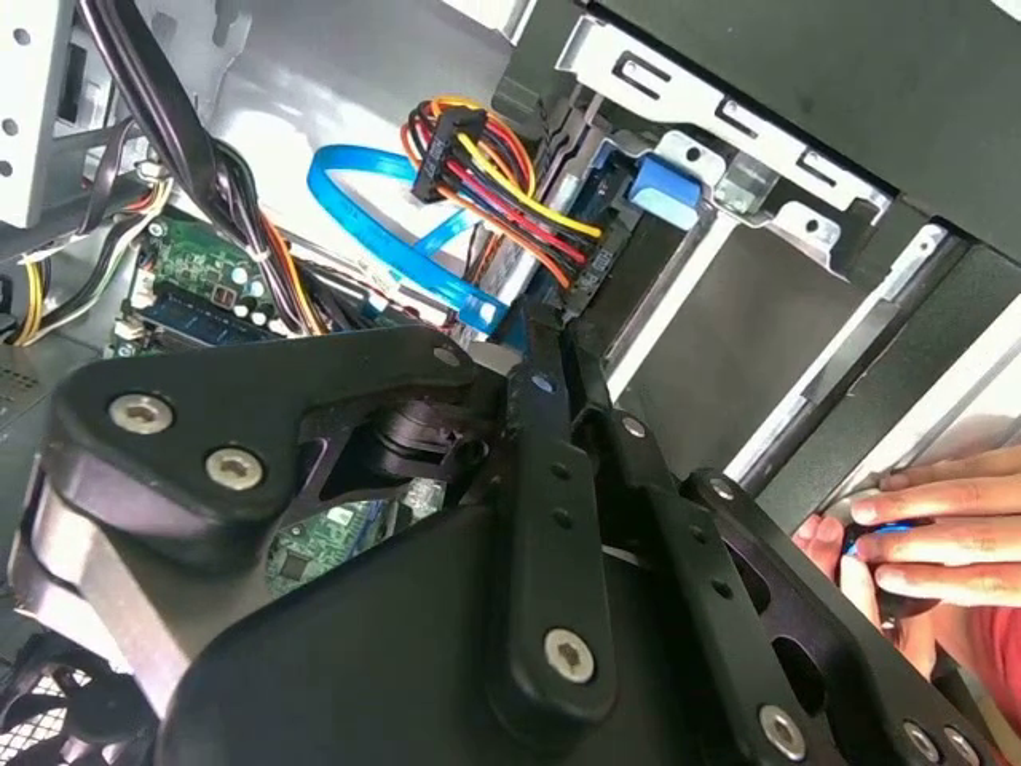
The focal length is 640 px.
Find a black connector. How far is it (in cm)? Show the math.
Position in the image: (466, 120)
Opposite edges: (430, 203), (467, 109)
Size in pixels = √((467 − 430)² + (203 − 109)²) = 101 px
Physical size ≈ 2.5 cm
Distance = focal length × physical size / size in pixels = 640 × 2.5 / 101 = 15.8 cm
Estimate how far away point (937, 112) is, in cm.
13.0
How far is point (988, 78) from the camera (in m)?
0.128
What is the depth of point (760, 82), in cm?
12.8
